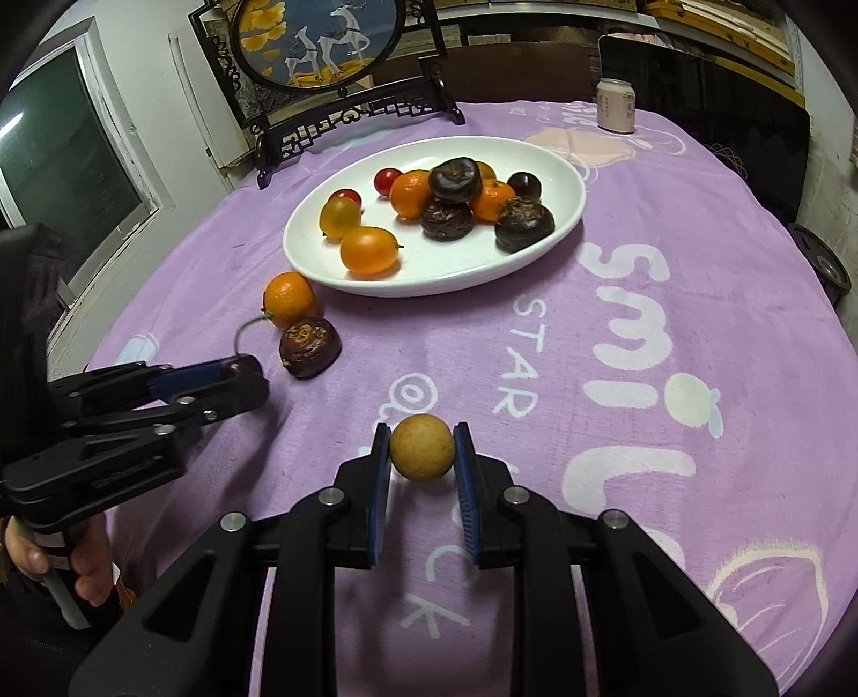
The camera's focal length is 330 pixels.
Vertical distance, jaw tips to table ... 2.4 cm
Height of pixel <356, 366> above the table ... 0.0 cm
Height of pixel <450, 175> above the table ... 5.0 cm
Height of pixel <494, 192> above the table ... 3.1 cm
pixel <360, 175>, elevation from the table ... 2.4 cm
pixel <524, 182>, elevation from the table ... 2.8 cm
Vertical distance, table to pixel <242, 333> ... 0.0 cm
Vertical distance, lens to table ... 14.6 cm
